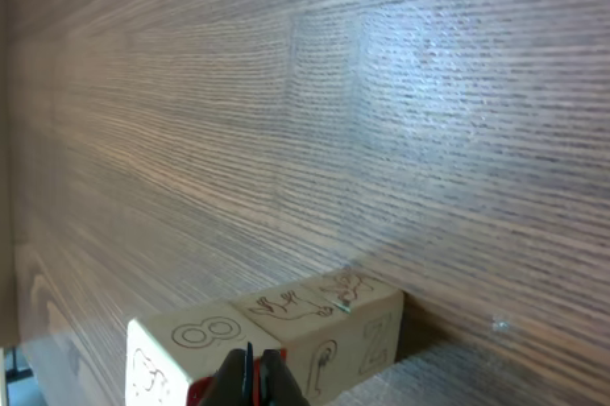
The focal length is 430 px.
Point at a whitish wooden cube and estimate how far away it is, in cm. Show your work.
Location: (182, 340)
Edge pixels: (126, 404), (234, 309)
Apparent size = sqrt((234 - 126)^2 + (404 - 309)^2) = 144 px
Physical size ≈ 3.8 cm
Distance = focal length * physical size / apparent size = 430 * 3.8 / 144 = 11.3 cm
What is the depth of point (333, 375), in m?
0.129
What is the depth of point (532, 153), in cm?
11.7
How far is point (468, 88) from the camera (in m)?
0.129
